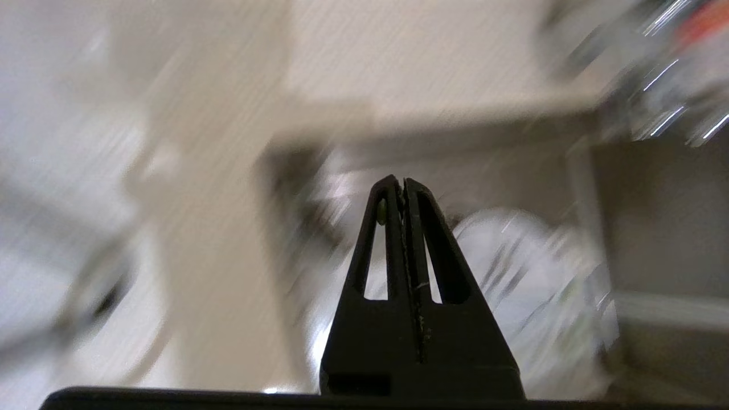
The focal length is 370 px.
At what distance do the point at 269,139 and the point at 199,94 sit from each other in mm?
48

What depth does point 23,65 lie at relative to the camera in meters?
0.19

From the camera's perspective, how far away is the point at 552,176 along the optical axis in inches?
12.15

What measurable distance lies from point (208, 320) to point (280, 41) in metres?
0.18

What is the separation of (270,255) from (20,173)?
13.3 cm

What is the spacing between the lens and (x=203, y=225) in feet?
0.69

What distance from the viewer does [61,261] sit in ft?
0.61

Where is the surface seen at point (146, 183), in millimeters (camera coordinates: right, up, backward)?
(-123, 13, -204)

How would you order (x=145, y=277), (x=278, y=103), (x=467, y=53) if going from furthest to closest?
(x=467, y=53) → (x=278, y=103) → (x=145, y=277)

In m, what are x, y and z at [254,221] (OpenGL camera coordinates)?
(-0.067, -0.009, -0.221)

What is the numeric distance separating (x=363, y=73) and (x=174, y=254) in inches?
6.52

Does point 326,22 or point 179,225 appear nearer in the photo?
point 179,225

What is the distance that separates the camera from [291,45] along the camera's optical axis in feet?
0.78

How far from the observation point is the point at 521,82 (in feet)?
0.96

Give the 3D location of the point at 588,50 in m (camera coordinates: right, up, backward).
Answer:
(0.163, 0.114, -0.265)

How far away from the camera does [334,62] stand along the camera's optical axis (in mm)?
246

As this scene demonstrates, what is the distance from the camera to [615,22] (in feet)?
0.78

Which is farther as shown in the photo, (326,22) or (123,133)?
(326,22)

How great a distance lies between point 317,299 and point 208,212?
0.277ft

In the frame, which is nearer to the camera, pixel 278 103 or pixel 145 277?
pixel 145 277

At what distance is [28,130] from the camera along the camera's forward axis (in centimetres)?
19.0

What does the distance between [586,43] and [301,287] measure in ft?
0.86

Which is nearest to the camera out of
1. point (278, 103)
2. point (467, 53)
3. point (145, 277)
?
point (145, 277)
